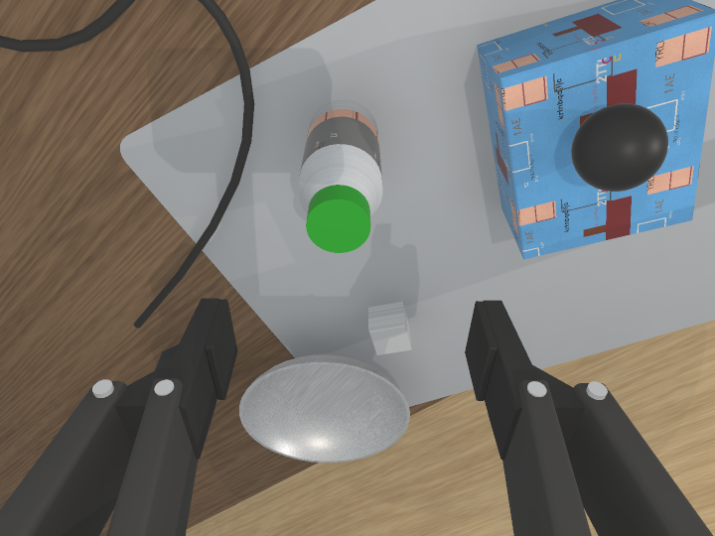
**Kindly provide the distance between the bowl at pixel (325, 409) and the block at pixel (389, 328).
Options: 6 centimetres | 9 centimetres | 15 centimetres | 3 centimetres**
15 centimetres

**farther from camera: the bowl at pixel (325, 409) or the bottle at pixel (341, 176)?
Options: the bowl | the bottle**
the bowl

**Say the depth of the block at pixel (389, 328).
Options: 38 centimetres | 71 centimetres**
38 centimetres

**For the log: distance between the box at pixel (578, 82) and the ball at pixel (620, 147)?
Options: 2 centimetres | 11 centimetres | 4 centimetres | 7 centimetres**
4 centimetres

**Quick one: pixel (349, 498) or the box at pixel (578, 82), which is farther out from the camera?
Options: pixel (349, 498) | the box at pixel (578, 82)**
pixel (349, 498)

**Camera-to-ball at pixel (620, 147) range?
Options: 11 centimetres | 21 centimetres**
21 centimetres

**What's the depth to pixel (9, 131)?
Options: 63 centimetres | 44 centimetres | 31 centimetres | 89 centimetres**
31 centimetres

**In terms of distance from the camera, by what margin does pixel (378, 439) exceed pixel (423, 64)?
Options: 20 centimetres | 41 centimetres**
20 centimetres

